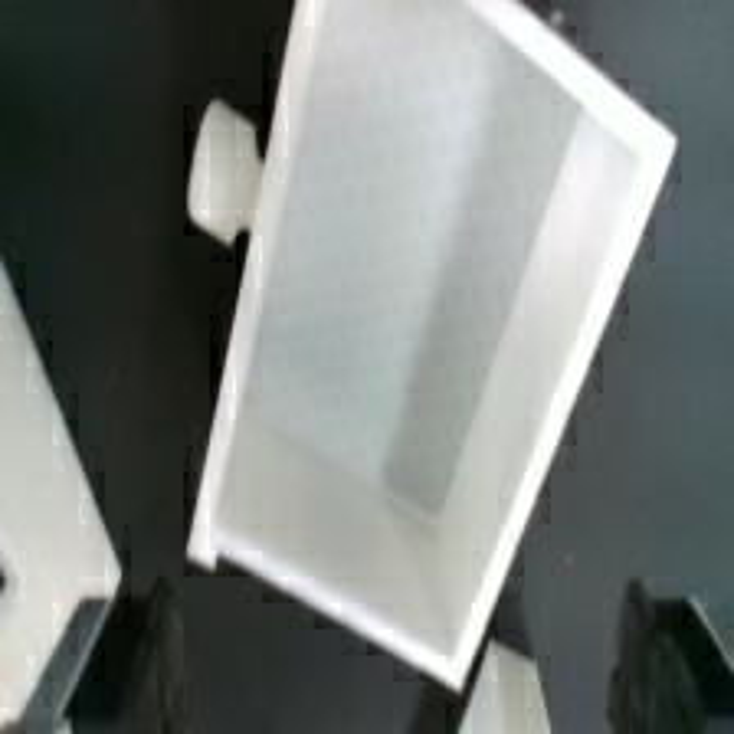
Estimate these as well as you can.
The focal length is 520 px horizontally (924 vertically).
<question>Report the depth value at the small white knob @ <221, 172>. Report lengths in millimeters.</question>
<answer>141</answer>
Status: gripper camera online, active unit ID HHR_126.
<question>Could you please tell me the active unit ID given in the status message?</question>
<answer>The active unit ID is HHR_126.</answer>
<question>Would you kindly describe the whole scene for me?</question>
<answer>A white drawer with a knob on its front lies at an angle on a dark surface, with its open top facing the camera. Parts of other white objects can be seen at the left edge and at the bottom. Dark gripper fingers show in the two lower corners.</answer>
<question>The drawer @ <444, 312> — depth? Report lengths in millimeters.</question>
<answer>174</answer>
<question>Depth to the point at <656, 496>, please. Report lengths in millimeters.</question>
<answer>194</answer>
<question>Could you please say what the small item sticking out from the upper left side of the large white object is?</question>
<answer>It is a white knob that serves as the drawer's handle.</answer>
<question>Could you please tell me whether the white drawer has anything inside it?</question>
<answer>The drawer looks empty.</answer>
